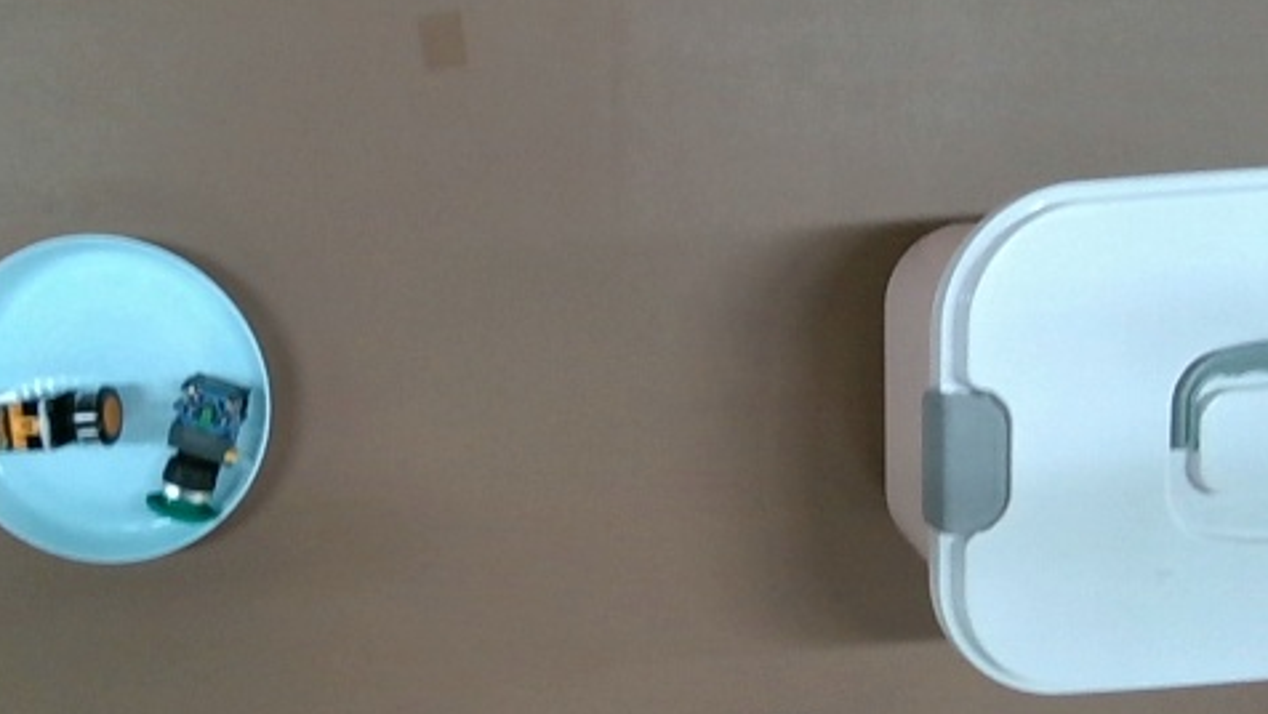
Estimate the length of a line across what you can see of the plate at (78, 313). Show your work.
Real size ~ 18.4 cm
Opposite edges: (101, 235), (101, 560)
Apparent size = 560 - 235 = 325 px
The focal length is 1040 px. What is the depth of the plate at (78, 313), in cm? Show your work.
Depth = focal length * real size / apparent size = 1040 * 18.4 / 325 = 58.9 cm
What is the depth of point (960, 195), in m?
0.58
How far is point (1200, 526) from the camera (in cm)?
45.9
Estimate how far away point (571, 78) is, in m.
0.57
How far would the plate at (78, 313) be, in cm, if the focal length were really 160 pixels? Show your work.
Depth = focal length * real size / apparent size = 160 * 18.4 / 325 = 9.1 cm
